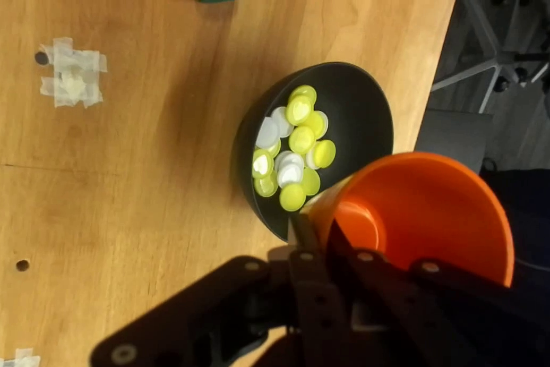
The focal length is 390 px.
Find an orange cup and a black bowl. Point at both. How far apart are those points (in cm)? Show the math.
Orange cup: at (416, 208), depth: about 19.3 cm
Black bowl: at (350, 96), depth: about 38.1 cm
Offset in the image plane: about 10.5 cm
Depth offset = 38.1 - 19.3 = 18.8 cm
Distance = sqrt(offset in the image plane^2 + depth offset^2) = sqrt(10.5^2 + 18.8^2) = 21.5 cm
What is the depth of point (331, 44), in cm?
40.7
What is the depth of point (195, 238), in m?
0.387
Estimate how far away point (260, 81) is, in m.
0.377
